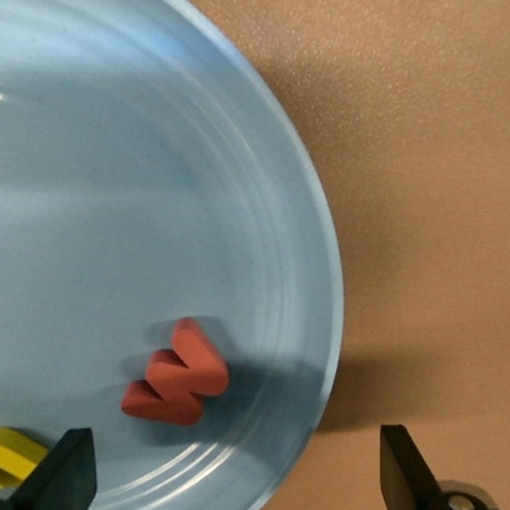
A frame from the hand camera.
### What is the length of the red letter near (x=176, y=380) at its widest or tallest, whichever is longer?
The actual length of the red letter near (x=176, y=380) is close to 1.3 in.

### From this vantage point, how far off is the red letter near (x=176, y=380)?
The red letter near (x=176, y=380) lies at roughly 5.9 in from the camera.

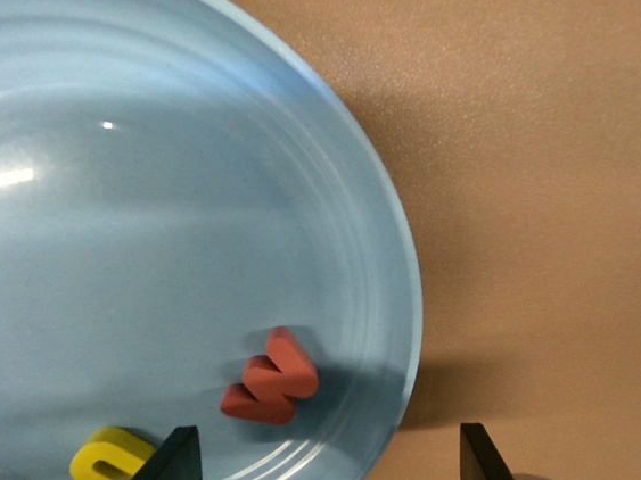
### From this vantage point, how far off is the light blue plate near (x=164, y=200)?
The light blue plate near (x=164, y=200) lies at roughly 5.3 in from the camera.

